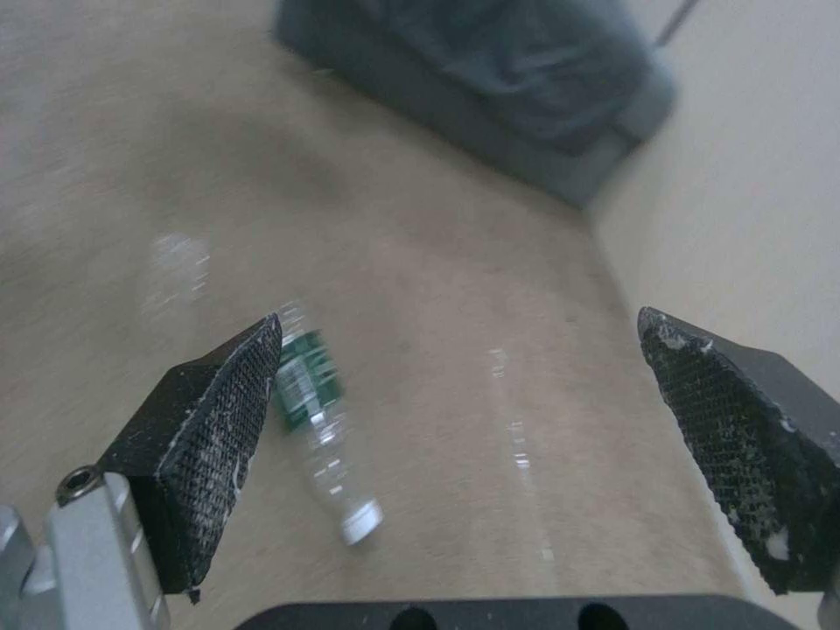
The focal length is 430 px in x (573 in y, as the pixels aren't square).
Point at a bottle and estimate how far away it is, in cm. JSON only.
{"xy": [307, 388], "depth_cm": 38.7}
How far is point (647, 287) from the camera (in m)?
0.808
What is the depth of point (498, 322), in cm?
66.4
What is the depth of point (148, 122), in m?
0.502
